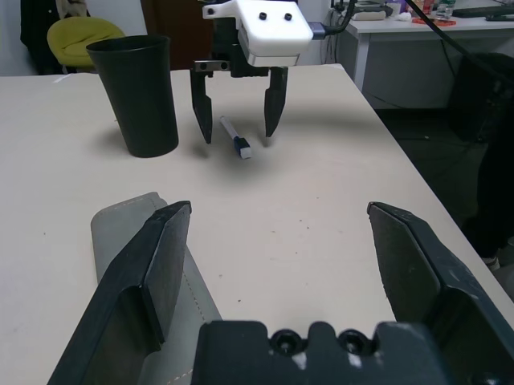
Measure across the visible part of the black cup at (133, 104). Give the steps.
True size ~ 14.3 cm
Edges: (127, 37), (138, 156)
Size in the image = sqrt((138 - 127)**2 + (156 - 37)**2) = 120 px
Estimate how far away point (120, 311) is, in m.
0.074
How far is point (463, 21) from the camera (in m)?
1.371
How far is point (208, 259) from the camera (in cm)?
23.1
